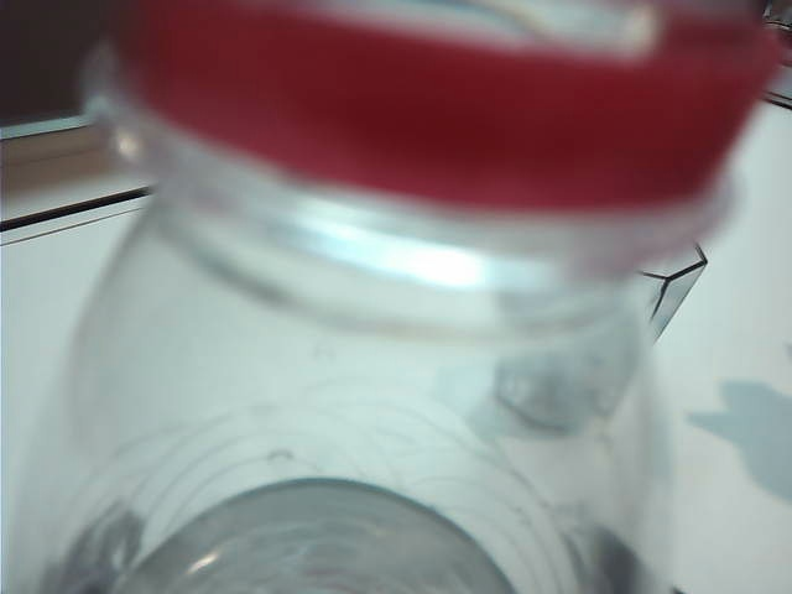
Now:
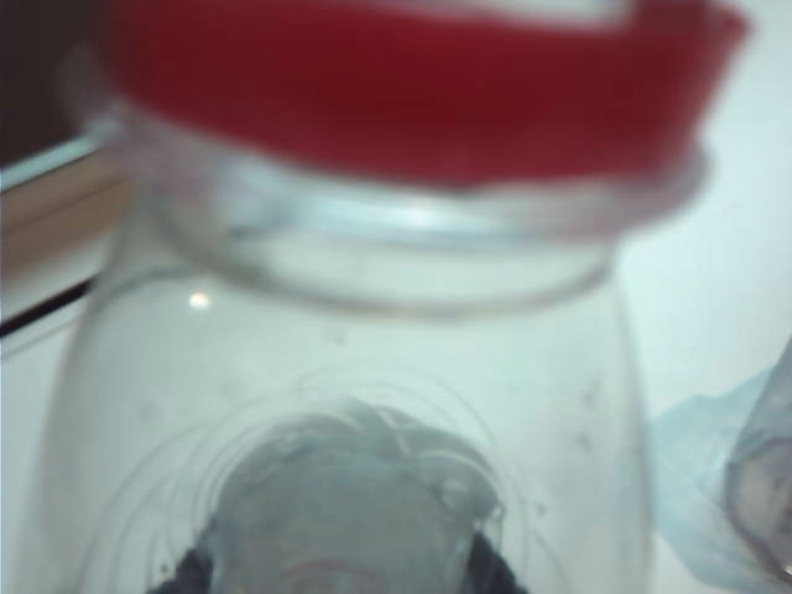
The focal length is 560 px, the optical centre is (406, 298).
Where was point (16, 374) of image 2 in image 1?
out of view
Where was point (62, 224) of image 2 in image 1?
out of view
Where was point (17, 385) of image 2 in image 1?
out of view
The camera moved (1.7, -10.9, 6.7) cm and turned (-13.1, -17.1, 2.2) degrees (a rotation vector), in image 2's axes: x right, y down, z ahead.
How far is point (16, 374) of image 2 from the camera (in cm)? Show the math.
In image 1: out of view, so can't triangulate
Depth by eye: about 30.1 cm
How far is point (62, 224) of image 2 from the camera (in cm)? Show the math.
In image 1: out of view, so can't triangulate
Depth by eye: about 37.7 cm
